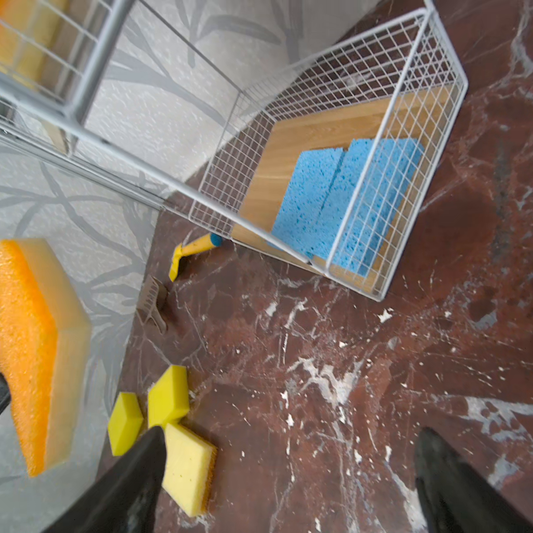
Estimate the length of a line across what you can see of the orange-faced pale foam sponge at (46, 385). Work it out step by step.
Real span ≈ 12.6 cm
Endpoints: (40, 239), (50, 468)
Apparent span = √((50 - 40)² + (468 - 239)²) = 229 px
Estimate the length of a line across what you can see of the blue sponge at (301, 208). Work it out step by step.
Real span ≈ 11.3 cm
Endpoints: (289, 245), (322, 149)
Apparent span = √((322 - 289)² + (245 - 149)²) = 102 px
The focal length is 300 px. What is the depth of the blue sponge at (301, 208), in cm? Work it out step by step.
Distance = focal length · real span / apparent span = 300 · 11.3 / 102 = 33.2 cm
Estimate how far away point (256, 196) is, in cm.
46.7
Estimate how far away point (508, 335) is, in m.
0.20
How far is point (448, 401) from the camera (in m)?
0.21
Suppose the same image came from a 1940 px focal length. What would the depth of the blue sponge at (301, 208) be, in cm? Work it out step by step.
Distance = focal length · real span / apparent span = 1940 · 11.3 / 102 = 214.9 cm
